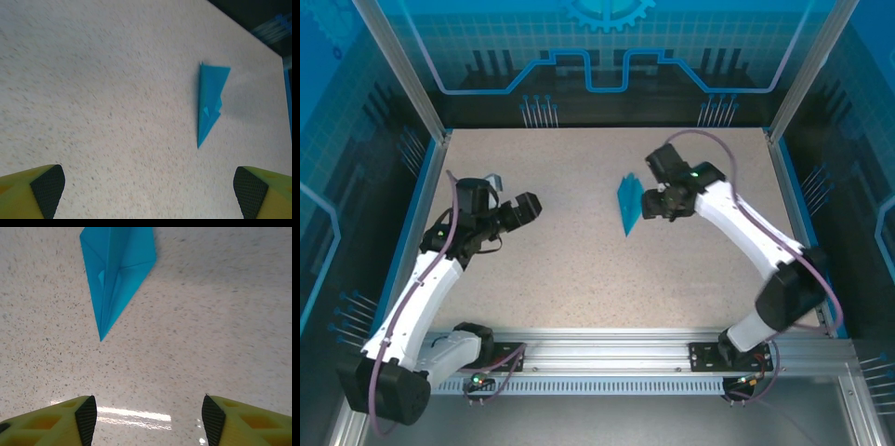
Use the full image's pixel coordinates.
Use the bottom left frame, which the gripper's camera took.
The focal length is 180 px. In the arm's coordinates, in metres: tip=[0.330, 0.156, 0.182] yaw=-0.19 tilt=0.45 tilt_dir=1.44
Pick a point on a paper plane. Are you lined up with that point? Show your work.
Paper plane: pixel (116, 270)
Where the gripper would land: (151, 361)
Gap right in the image ≈ -0.048 m
Gap up in the image ≈ 0.127 m
Image right, in the arm's axes = (cos(yaw), sin(yaw)) = (cos(-0.19), sin(-0.19)) = (0.982, -0.189)
Image up, in the arm's axes = (-sin(yaw), cos(yaw)) = (0.189, 0.982)
Move = gap right · image right + gap up · image up = -0.048 · (0.982, -0.189) + 0.127 · (0.189, 0.982) = (-0.023, 0.134) m
Target = tip + move = (0.330, 0.156) + (-0.023, 0.134) = (0.307, 0.290) m
Distance to move = √((-0.023)² + 0.134²) = 0.136 m
Lined up (within 0.02 m)? 0.136 ≥ 0.02, so no
